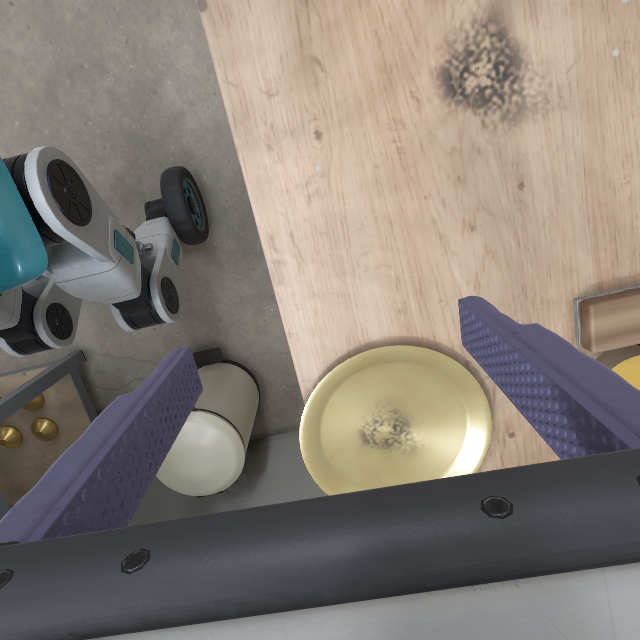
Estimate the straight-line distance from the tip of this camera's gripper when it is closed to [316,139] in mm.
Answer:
275

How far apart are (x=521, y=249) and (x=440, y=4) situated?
24.0 centimetres

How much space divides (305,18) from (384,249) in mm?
220

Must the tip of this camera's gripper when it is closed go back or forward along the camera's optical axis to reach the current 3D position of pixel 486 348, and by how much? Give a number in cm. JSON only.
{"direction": "back", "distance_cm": 3.9}

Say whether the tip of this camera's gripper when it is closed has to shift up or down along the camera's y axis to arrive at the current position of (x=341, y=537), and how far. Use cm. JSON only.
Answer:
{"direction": "down", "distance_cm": 2.1}

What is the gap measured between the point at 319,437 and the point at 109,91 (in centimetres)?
118.1

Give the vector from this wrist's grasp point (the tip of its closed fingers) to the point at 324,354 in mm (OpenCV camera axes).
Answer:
(2, 26, 265)

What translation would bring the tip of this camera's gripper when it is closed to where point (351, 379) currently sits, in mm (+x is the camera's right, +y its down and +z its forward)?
(32, 54, 273)

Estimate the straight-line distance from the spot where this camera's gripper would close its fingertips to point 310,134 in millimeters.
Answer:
277

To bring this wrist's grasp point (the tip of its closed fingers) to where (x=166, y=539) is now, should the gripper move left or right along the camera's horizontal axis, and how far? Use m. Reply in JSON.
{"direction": "left", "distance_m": 0.029}

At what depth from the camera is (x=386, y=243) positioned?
1.444 ft

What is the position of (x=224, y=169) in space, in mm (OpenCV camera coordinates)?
(-278, -437, 1246)

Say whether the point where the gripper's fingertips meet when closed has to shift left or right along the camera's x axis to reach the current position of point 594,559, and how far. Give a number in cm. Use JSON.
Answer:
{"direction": "right", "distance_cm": 3.3}

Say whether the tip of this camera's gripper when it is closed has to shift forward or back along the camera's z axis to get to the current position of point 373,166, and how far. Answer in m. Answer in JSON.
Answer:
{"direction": "forward", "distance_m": 0.211}

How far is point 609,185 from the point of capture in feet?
1.40

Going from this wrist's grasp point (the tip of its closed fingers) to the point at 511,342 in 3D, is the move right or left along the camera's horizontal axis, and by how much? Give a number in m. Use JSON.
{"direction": "right", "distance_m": 0.062}

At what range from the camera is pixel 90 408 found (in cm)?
137.1

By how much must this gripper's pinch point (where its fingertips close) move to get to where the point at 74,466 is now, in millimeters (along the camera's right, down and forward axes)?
(-72, 29, -87)

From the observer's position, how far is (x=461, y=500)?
0.227 feet

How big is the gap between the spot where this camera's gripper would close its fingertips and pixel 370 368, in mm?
278
